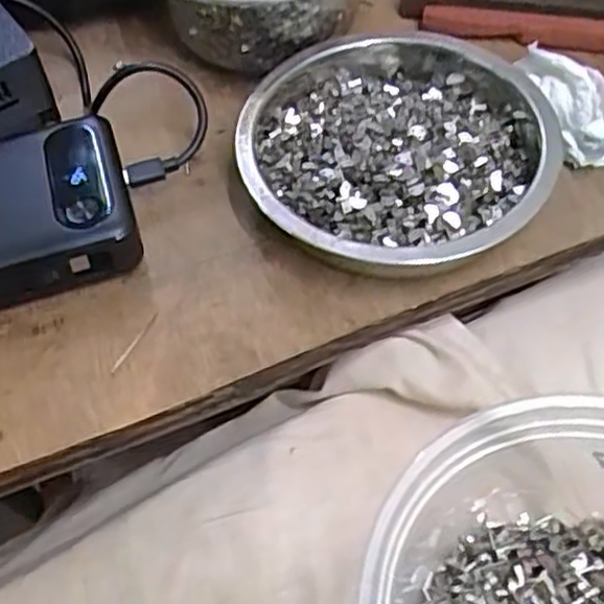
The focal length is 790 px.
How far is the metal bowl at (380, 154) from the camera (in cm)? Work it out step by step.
Edges: (234, 154), (563, 154)
Real span ≈ 13.4 cm
Apparent span = 563 - 234 = 329 px
Depth = focal length × real span / apparent span = 790 × 13.4 / 329 = 32.2 cm
